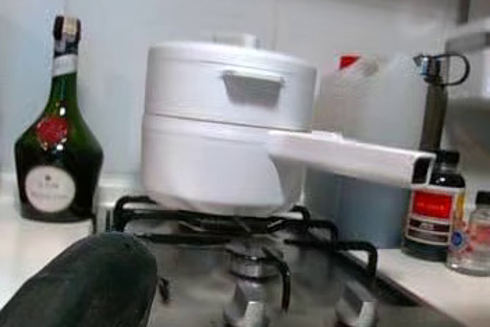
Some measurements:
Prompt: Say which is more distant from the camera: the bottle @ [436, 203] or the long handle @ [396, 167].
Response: the bottle

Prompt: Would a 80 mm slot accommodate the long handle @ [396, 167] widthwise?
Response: yes

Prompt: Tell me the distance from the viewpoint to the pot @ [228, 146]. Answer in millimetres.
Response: 564 mm

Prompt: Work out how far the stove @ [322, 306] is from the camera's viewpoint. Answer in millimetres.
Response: 416 mm

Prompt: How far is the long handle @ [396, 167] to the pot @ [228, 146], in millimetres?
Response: 174 mm

